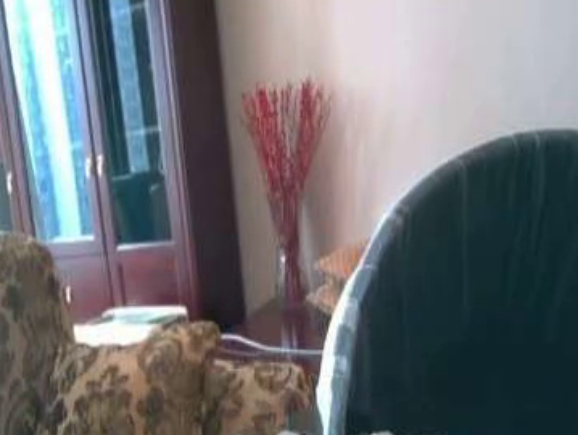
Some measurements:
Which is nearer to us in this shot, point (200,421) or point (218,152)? point (200,421)
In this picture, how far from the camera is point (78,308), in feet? 8.2 feet
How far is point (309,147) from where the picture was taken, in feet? 7.7 feet
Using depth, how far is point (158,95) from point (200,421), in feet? 4.7 feet
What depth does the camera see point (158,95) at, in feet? 7.3 feet
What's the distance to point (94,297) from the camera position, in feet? 8.2 feet
